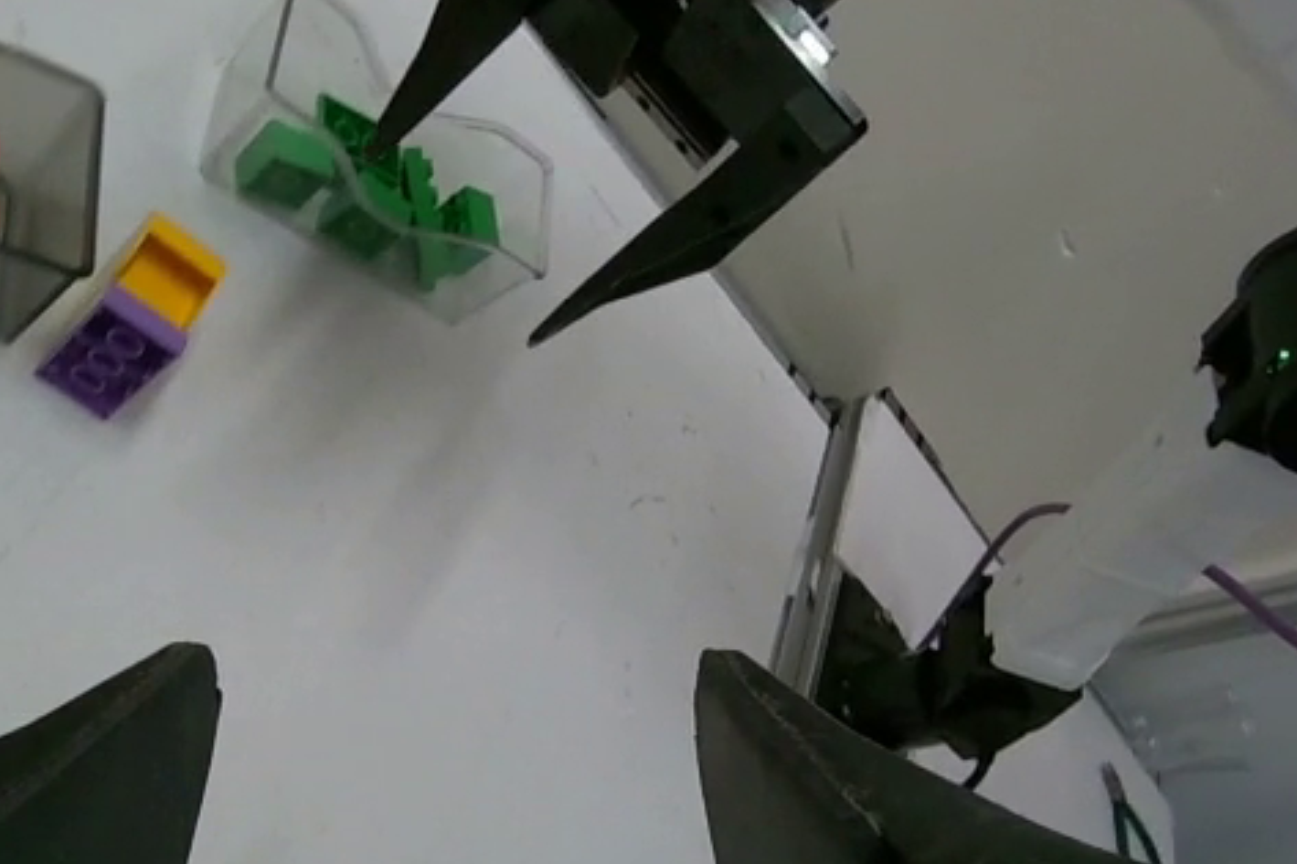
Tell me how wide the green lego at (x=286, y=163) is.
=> 3.9cm.
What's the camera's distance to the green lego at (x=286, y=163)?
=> 47.7cm.
